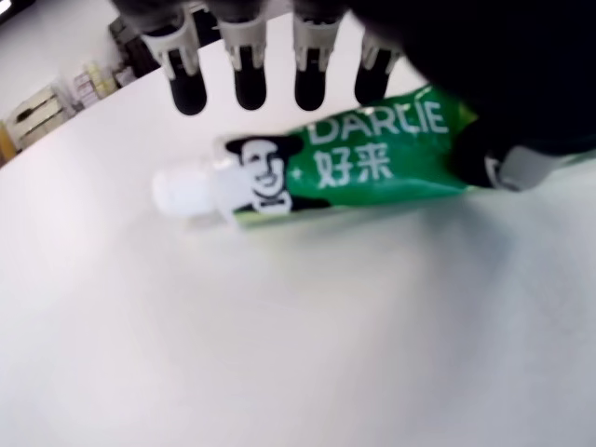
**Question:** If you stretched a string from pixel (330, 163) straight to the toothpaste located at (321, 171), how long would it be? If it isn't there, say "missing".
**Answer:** 0.4 cm

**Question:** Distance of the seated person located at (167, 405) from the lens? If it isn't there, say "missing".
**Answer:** missing

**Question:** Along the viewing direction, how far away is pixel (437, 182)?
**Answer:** 13.0 cm

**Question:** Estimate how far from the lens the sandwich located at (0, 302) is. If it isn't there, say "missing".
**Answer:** missing

